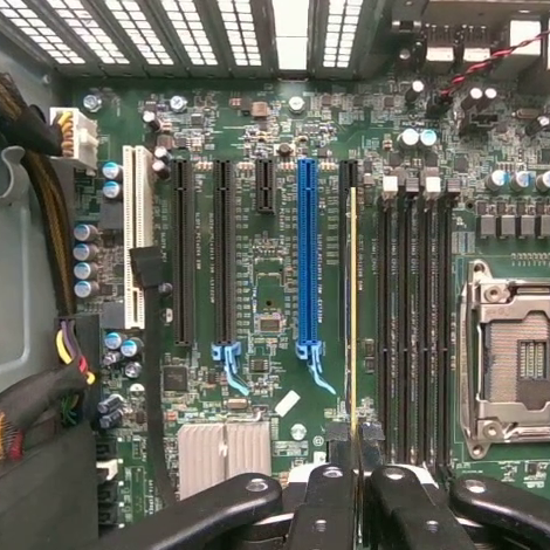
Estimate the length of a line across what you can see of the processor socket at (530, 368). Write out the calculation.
True size ≈ 8.4 cm
Edge pixels: (529, 280), (531, 442)
Size in pixels = √((531 - 529)² + (442 - 280)²) = 162 px
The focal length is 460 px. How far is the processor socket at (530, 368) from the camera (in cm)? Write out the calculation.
Distance from the camera = focal length × true size / size in pixels = 460 × 8.4 / 162 = 23.9 cm
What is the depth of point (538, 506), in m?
0.09
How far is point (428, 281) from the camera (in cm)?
23.4
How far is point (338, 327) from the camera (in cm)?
23.4
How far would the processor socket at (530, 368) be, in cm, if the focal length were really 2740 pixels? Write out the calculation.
Distance from the camera = focal length × true size / size in pixels = 2740 × 8.4 / 162 = 142.1 cm
